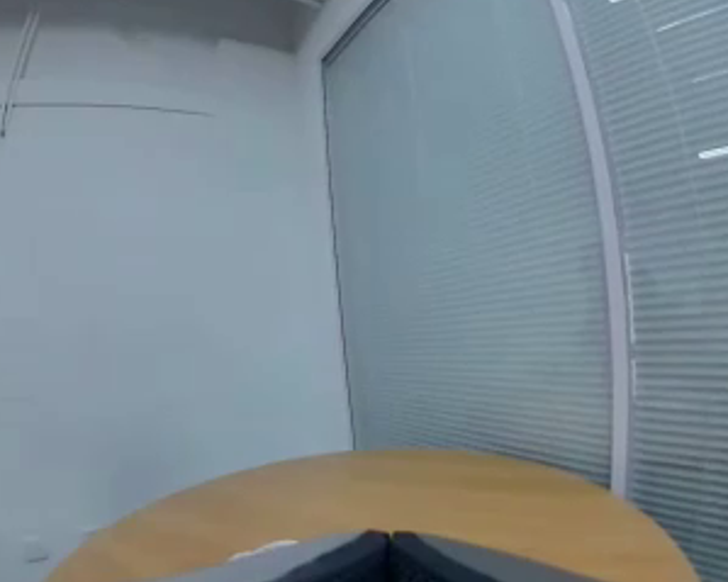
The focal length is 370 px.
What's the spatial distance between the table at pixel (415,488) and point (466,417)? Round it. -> 14 inches.
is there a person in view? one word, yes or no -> No
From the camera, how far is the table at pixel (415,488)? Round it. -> 27 inches.
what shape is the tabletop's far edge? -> rounded, a smooth curve
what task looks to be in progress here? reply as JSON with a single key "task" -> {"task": "unclear, gripper is over a mostly empty wooden table and not visibly holding anything"}
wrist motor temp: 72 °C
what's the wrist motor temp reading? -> 72 °C
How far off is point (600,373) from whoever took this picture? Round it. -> 27 inches.
